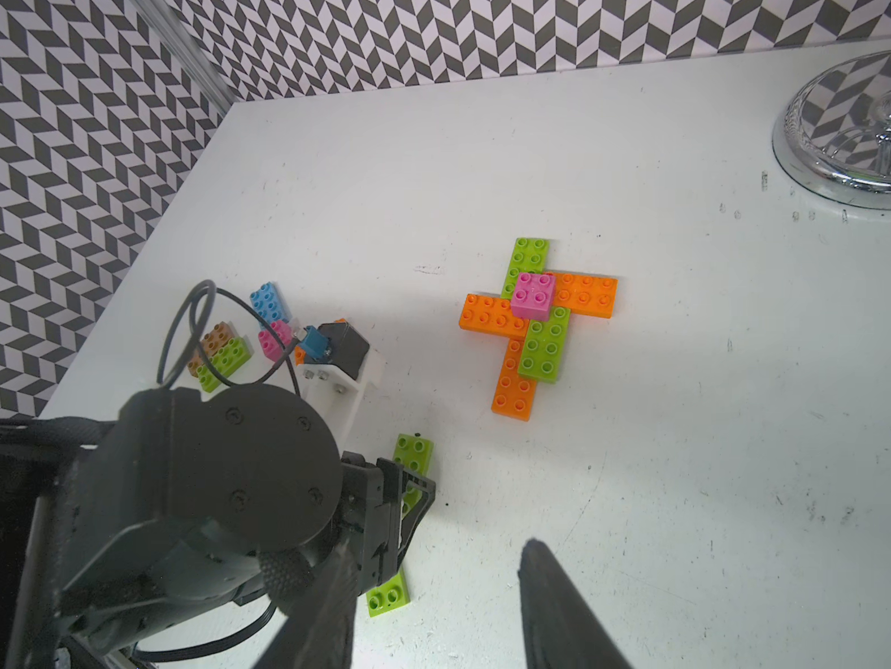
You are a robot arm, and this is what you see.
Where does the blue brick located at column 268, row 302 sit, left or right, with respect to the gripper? Left.
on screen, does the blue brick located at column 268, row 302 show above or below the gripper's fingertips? Above.
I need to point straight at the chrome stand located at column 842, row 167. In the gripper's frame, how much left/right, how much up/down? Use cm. Right: 32.0 centimeters and up: 6.8 centimeters.
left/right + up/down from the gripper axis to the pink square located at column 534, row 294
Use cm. Right: 10.9 centimeters and down: 2.5 centimeters.
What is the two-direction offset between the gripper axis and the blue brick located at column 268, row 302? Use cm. Left: 15.5 centimeters and down: 7.5 centimeters.
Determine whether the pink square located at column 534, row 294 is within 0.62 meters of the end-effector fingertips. Yes.
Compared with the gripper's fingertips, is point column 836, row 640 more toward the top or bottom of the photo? Bottom.
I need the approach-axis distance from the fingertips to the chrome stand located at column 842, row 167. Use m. 0.241 meters.
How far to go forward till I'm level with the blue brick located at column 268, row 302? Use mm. 346 millimeters.
